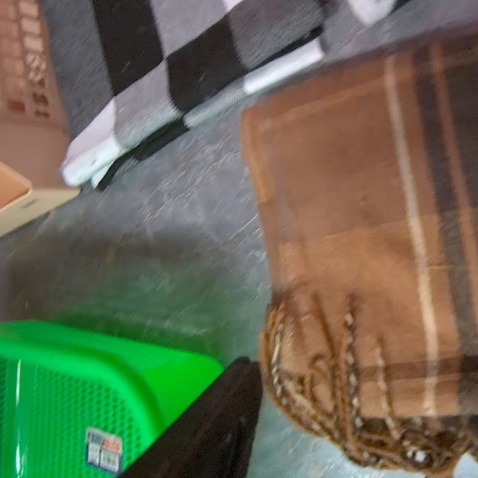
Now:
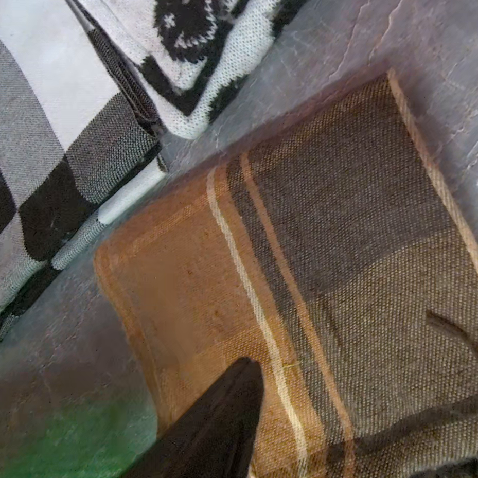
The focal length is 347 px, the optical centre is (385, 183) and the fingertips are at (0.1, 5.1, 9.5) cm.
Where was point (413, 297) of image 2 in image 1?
out of view
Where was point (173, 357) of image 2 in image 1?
[303, 233]
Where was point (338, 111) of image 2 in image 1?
out of view
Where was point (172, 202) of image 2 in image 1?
[340, 80]
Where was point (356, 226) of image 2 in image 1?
out of view
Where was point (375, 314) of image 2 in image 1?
out of view
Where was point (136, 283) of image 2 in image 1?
[282, 151]
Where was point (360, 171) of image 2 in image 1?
out of view
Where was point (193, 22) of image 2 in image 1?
out of view
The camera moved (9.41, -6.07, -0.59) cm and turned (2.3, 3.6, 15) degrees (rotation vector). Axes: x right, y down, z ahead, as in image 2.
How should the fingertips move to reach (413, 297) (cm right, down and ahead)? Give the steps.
Match in image 1: out of view, so can't triangulate
Depth ≈ 20.6 cm
Right of the camera ≈ 1.7 cm
Down from the camera ≈ 6.3 cm
Offset = (right, down, depth) − fingertips = (1.7, 6.3, 20.6) − (0.1, 5.1, 9.5) = (1.6, 1.2, 11.1) cm
Would closing now pinch that exact spot? no
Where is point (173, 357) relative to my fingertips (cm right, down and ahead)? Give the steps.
Match in image 1: (303, 233)
Lens distortion: small
With the camera's turn undone = (303, 233) rotated by (-2.3, -3.6, -15) degrees = (297, 271)
Parallax in x = 297 − 173 = 124 px
Pixels from centre = 297 − 385 = -88 px
Depth = (focal length × move right − pixels from centre × move ahead) / parallax = (347 × 9.41 − (-88) × (-0.59)) / 124 = (3265.27 − 51.92) / 124 = 3213.35 / 124 = 25.9 cm
Right of the camera ≈ -15.8 cm
Down from the camera ≈ 12.3 cm
Offset = (right, down, depth) − fingertips = (-15.8, 12.3, 25.9) − (0.1, 5.1, 9.5) = (-15.9, 7.2, 16.4) cm
Would closing now pinch that exact spot? no
